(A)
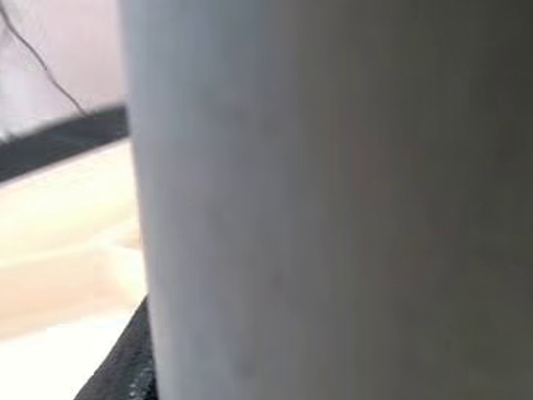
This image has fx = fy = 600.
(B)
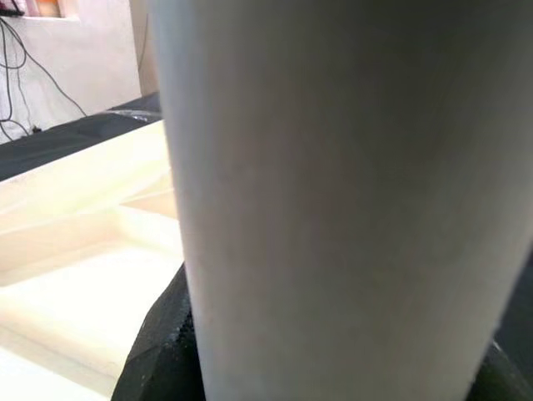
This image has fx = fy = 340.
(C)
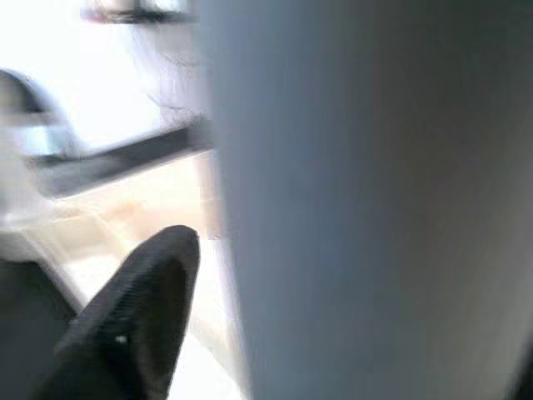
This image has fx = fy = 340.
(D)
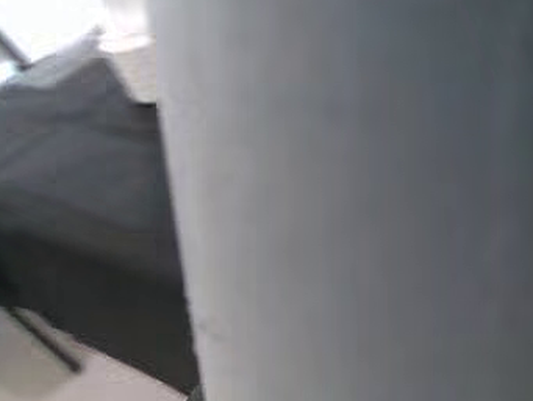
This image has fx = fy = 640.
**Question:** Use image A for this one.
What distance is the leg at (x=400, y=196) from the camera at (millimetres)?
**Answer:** 43 mm.

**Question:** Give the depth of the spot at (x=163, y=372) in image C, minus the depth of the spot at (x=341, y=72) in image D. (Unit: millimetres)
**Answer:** 24 mm.

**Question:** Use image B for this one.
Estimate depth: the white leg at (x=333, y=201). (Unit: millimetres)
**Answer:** 45 mm.

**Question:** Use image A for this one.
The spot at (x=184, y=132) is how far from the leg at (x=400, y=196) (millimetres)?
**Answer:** 18 mm.

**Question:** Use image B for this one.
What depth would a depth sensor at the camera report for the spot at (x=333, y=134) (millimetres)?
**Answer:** 42 mm.

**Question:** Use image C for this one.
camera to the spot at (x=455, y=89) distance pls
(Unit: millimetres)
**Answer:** 44 mm.

